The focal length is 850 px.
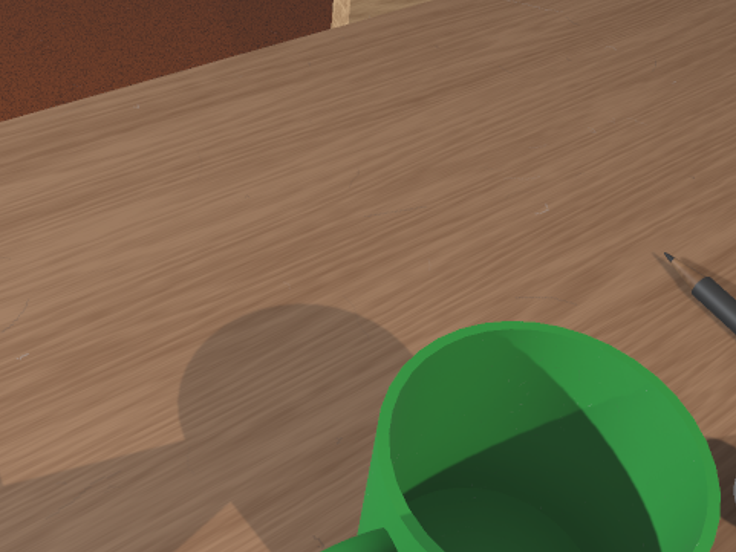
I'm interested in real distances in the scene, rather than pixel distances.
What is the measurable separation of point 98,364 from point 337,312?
9.5 cm

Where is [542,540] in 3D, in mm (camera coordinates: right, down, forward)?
(58, 88, 281)

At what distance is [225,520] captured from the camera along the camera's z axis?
279 mm

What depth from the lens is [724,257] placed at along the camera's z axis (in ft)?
1.305

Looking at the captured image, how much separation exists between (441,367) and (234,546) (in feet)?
0.318

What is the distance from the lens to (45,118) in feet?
1.380

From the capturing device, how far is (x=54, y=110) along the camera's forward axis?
1.397 feet

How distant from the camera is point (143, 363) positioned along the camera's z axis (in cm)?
32.1

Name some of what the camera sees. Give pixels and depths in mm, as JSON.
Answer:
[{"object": "mug", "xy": [507, 494], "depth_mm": 291}]

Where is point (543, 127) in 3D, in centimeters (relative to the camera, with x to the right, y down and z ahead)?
(9.5, -8.0, 45.9)

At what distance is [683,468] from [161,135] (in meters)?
0.298

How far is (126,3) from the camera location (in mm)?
2262

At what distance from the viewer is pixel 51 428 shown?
11.70 inches

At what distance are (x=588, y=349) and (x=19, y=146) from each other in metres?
0.295

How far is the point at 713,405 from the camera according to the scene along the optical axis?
33.4 cm
